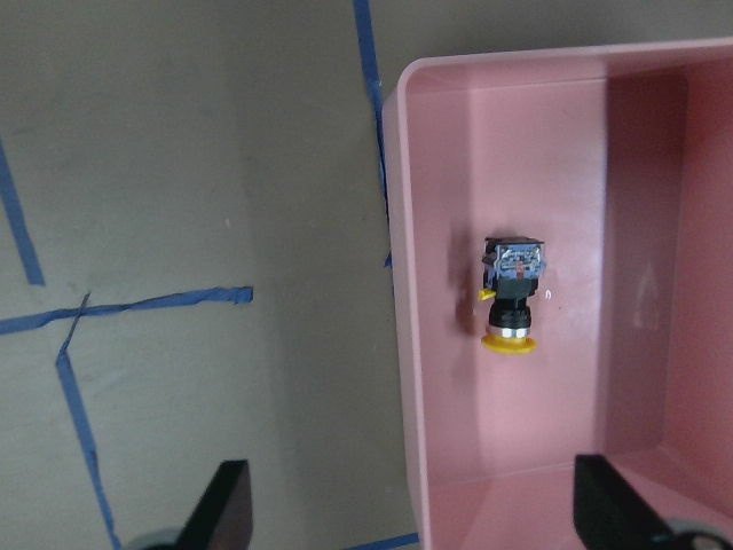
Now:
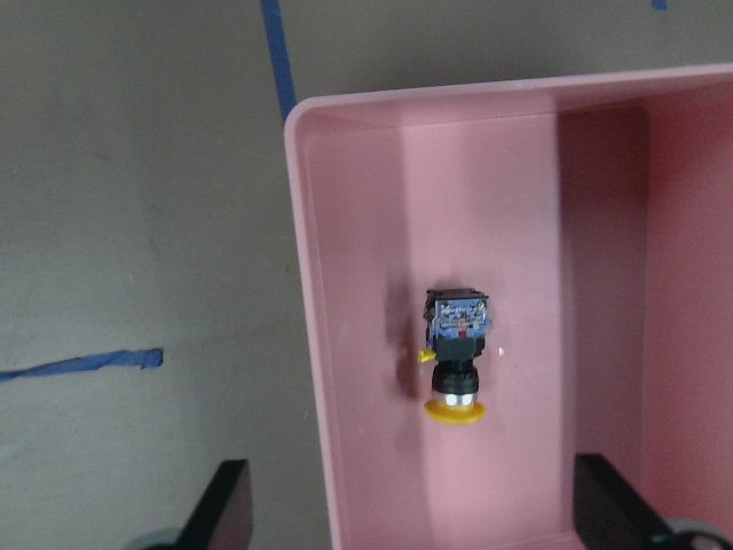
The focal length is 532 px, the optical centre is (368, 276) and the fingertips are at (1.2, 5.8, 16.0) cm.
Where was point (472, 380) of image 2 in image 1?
[526, 316]
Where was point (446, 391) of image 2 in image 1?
[503, 325]
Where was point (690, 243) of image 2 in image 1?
[720, 199]
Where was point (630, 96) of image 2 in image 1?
[673, 64]
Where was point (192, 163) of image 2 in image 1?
[283, 119]
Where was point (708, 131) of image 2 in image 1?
out of view
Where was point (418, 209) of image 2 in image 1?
[481, 164]
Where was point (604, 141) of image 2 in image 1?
[646, 105]
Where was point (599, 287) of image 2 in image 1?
[636, 238]
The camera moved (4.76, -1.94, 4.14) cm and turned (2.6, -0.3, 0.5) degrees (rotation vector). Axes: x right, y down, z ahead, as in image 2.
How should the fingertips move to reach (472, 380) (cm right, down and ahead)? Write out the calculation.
Match in image 1: (526, 316)
Lens distortion: small
Corrected for the turn = (526, 316) rotated by (-2.6, 0.3, -0.5) degrees = (530, 339)
Disparity in x = 530 − 472 = 58 px
Pixels from centre = 530 − 368 = 162 px
Depth = (focal length × move right − pixels from centre × move ahead) / disparity = (532 × 4.76 − 162 × 4.14) / 58 = (2532.32 − 670.68) / 58 = 1861.64 / 58 = 32.1 cm
Right of the camera = (x − centre x) × depth / focal length = (472 − 368) × 32.1 / 532 = 6.3 cm
Down from the camera = (y − centre y) × depth / focal length = (380 − 276) × 32.1 / 532 = 6.3 cm
Offset = (right, down, depth) − fingertips = (6.3, 6.3, 32.1) − (1.2, 5.8, 16.0) = (5.1, 0.5, 16.1) cm
Between the fingers? no
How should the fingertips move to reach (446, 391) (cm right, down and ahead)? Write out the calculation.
Match in image 1: (503, 325)
Lens distortion: small
Corrected for the turn = (503, 325) rotated by (-2.6, 0.3, -0.5) degrees = (507, 348)
Disparity in x = 507 − 446 = 61 px
Pixels from centre = 507 − 368 = 139 px
Depth = (focal length × move right − pixels from centre × move ahead) / disparity = (532 × 4.76 − 139 × 4.14) / 61 = (2532.32 − 575.46) / 61 = 1956.86 / 61 = 32.1 cm
Right of the camera = (x − centre x) × depth / focal length = (446 − 368) × 32.1 / 532 = 4.7 cm
Down from the camera = (y − centre y) × depth / focal length = (391 − 276) × 32.1 / 532 = 6.9 cm
Offset = (right, down, depth) − fingertips = (4.7, 6.9, 32.1) − (1.2, 5.8, 16.0) = (3.5, 1.1, 16.1) cm
Between the fingers? no
